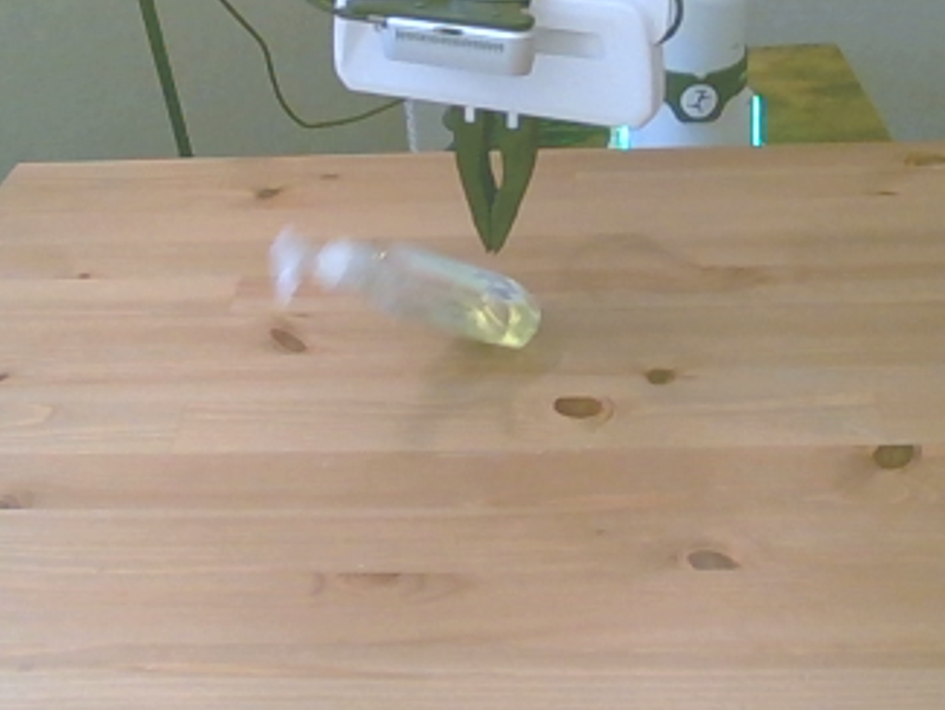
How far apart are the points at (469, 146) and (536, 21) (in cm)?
9.5
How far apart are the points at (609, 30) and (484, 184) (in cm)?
13.4
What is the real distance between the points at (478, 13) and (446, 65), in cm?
4.8
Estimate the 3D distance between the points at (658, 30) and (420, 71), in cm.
14.5
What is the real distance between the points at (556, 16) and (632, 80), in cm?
5.5
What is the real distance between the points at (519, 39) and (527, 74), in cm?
2.0
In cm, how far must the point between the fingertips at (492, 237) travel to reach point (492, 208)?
2.9
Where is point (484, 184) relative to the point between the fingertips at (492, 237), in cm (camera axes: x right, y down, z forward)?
-0.5, -3.2, -2.8
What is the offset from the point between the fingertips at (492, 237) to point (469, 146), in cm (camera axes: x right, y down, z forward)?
-1.3, -5.5, -3.6
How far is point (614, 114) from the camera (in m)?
0.648
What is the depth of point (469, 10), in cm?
63.7
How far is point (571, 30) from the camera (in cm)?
63.8
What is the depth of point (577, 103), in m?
0.653
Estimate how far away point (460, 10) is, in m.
0.639
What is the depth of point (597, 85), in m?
0.644
